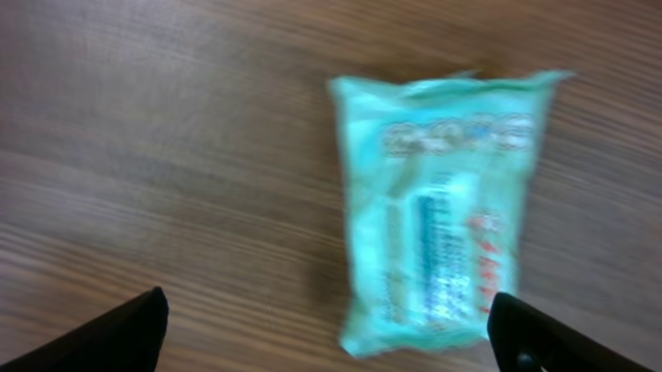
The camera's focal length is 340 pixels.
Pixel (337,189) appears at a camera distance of 16.2 centimetres.
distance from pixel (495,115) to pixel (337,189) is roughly 7.8 centimetres
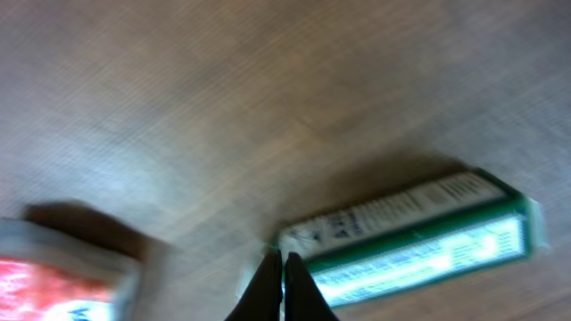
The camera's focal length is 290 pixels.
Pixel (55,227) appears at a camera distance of 15.1 centimetres.
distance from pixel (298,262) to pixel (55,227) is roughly 14.2 centimetres
